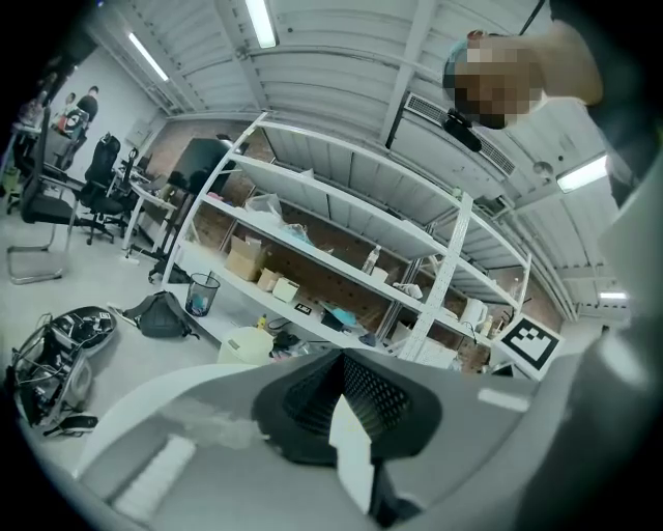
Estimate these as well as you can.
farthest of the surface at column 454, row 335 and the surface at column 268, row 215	The surface at column 454, row 335
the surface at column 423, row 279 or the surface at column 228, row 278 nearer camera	The surface at column 228, row 278
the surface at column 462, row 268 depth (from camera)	93.1 centimetres
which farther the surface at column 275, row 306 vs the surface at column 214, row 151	The surface at column 214, row 151
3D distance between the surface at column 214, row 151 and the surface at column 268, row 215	121.2 centimetres
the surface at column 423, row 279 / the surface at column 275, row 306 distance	143.2 centimetres
